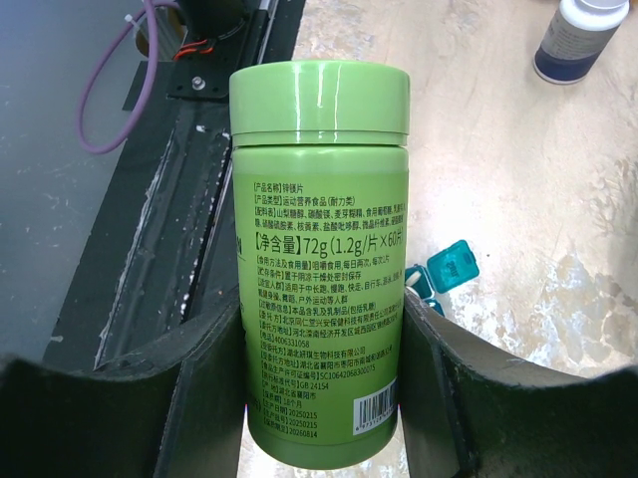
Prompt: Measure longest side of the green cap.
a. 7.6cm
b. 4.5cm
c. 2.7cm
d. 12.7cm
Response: b

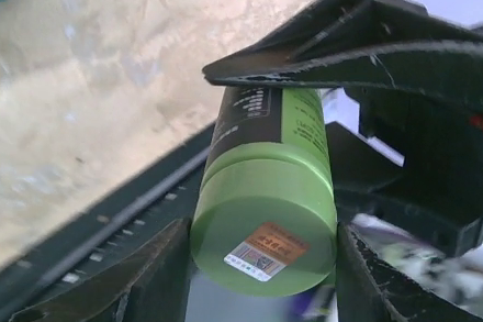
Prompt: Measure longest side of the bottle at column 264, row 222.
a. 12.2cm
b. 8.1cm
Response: b

